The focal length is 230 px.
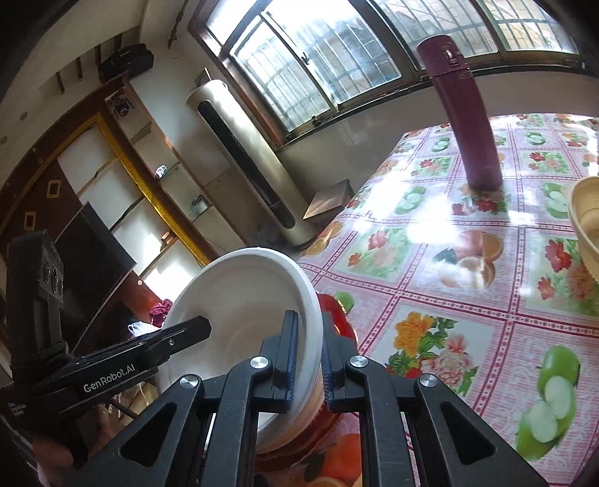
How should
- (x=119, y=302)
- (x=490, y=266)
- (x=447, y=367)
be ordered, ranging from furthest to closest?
(x=119, y=302) → (x=490, y=266) → (x=447, y=367)

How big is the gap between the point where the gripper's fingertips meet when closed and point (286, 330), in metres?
0.030

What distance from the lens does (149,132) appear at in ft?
4.766

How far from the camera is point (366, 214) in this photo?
1.219ft

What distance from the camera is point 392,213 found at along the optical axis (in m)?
0.340

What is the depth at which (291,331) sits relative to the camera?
0.101m

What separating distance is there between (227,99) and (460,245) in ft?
6.405

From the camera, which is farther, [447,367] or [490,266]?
[490,266]

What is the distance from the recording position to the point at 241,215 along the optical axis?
2.026 metres

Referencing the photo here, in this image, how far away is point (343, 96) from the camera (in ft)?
4.518

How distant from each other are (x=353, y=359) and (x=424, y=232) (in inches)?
9.51

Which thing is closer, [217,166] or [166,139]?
[166,139]

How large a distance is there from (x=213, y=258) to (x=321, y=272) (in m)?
1.792

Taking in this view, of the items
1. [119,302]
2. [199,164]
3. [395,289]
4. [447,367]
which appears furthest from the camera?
[199,164]

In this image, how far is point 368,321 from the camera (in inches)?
8.70

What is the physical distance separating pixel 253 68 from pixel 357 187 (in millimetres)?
1486

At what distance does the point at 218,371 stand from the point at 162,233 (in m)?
1.932

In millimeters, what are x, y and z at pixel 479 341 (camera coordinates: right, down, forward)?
(137, 66, 135)

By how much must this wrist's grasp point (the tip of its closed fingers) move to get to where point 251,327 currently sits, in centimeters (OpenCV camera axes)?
(-4.2, 1.6, 3.6)

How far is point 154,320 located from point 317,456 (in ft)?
6.308

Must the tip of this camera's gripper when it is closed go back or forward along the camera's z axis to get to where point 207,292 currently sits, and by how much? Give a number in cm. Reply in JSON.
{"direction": "forward", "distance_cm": 3.6}

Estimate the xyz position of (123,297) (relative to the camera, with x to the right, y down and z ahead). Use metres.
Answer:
(-1.486, 0.321, 1.427)

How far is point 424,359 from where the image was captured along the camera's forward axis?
0.156 meters

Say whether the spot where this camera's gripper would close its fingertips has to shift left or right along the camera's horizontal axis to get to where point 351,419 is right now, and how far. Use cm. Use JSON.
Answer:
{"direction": "right", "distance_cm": 3.6}

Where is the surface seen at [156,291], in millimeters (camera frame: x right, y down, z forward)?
(-1284, 288, 1671)

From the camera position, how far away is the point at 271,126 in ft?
5.991

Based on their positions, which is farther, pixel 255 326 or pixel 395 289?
pixel 395 289
